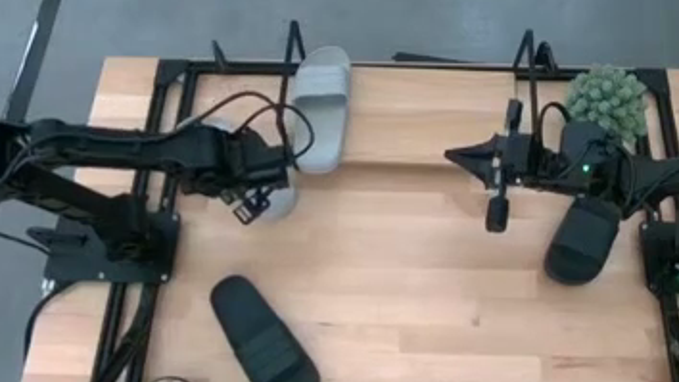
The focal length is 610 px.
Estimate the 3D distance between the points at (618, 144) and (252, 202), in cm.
55.8
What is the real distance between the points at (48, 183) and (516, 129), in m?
0.631
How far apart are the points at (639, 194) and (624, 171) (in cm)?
4.0
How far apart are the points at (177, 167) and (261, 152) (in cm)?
12.4
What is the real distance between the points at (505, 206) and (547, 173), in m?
0.073
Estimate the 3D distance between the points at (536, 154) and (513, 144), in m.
0.043
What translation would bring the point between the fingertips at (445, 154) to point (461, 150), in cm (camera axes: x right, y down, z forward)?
2.1, -0.5, -1.0
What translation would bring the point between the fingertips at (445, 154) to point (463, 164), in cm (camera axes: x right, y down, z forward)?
2.4, 1.4, -1.5
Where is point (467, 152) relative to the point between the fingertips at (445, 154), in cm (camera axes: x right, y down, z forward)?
2.9, -0.2, -1.2
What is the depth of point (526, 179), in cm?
79.2
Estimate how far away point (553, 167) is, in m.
0.838
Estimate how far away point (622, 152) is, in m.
0.842
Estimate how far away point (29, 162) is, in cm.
68.7
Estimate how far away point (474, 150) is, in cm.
87.3
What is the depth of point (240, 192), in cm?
97.8
